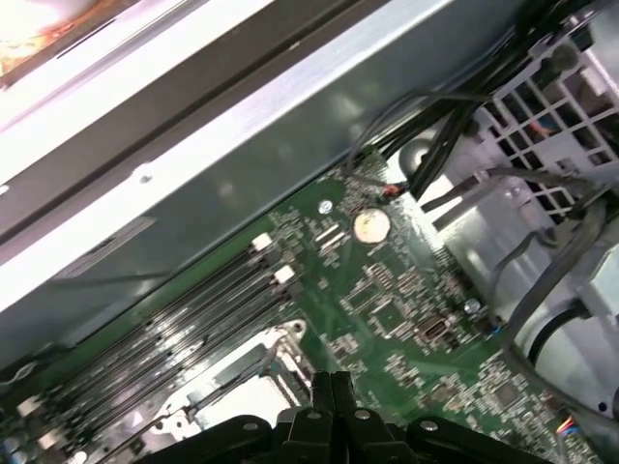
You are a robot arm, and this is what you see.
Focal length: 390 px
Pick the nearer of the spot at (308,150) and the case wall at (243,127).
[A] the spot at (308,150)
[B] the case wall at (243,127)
B
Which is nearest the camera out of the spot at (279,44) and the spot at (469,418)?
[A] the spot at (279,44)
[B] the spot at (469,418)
A
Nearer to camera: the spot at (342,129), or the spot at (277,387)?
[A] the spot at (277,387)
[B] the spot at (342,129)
B
